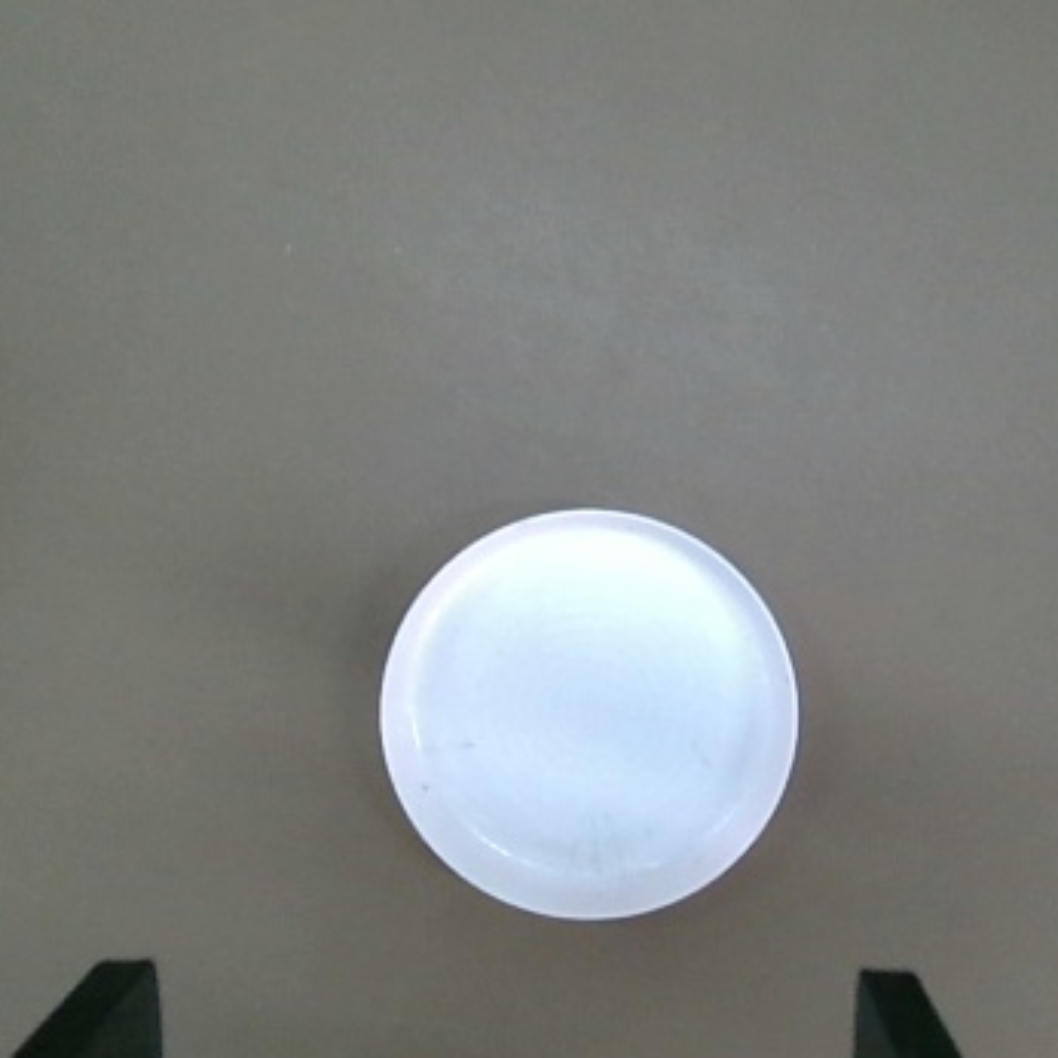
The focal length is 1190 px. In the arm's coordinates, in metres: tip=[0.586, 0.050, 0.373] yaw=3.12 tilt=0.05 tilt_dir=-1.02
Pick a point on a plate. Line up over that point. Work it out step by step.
Plate: at (585, 692)
Going straight down, the gripper lands at: (590, 640)
Error right in the image ≈ -0.002 m
Error up in the image ≈ -0.024 m
Image right, in the arm's axes = (cos(yaw), sin(yaw)) = (cos(3.12), sin(3.12)) = (-1.000, 0.022)
Image up, in the arm's axes = (-sin(yaw), cos(yaw)) = (-0.022, -1.000)
Move = error right * image right + error up * image up = -0.002 * (-1.000, 0.022) + (-0.024) * (-0.022, -1.000) = (0.003, 0.024) m
Goal = tip + move = (0.586, 0.050) + (0.003, 0.024) = (0.589, 0.074) m
Length of the move = sqrt(0.003^2 + 0.024^2) = 0.024 m
Lined up before moving (within 0.02 m)? 0.024 >= 0.02, so no
